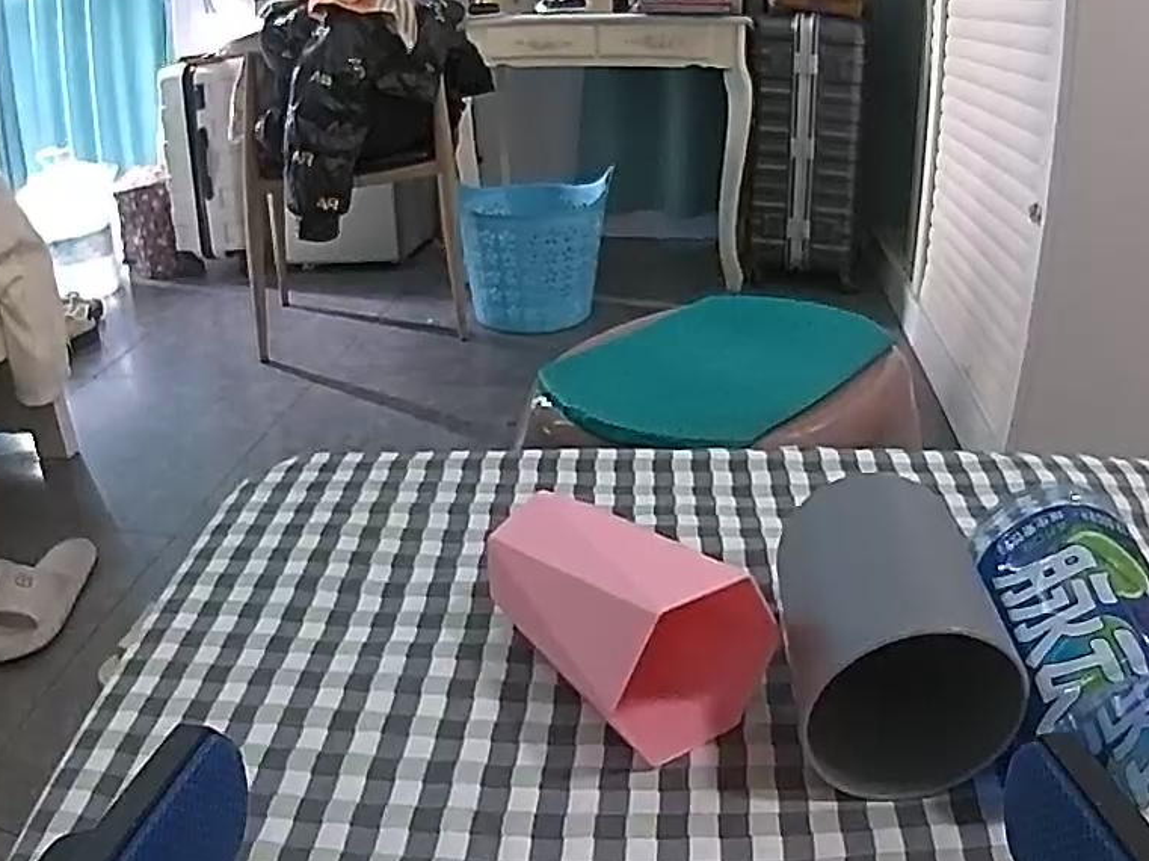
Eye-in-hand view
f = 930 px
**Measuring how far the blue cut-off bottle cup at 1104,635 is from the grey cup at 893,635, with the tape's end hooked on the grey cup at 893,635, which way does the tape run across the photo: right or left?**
right

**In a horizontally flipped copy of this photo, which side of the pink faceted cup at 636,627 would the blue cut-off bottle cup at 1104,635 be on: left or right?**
left

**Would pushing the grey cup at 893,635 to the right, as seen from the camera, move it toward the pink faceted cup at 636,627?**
no

